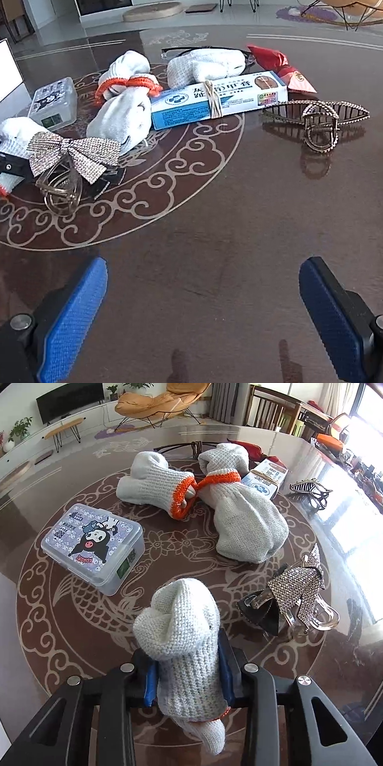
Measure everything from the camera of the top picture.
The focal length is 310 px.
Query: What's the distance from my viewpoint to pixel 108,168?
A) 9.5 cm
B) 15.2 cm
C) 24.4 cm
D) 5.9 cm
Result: C
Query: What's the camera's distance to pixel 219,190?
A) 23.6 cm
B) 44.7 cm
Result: A
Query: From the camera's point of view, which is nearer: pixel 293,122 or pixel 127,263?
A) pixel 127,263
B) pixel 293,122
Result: A
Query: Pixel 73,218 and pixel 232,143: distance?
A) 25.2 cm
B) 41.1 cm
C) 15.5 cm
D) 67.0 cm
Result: C
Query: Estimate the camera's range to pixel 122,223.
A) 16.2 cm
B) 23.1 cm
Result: B
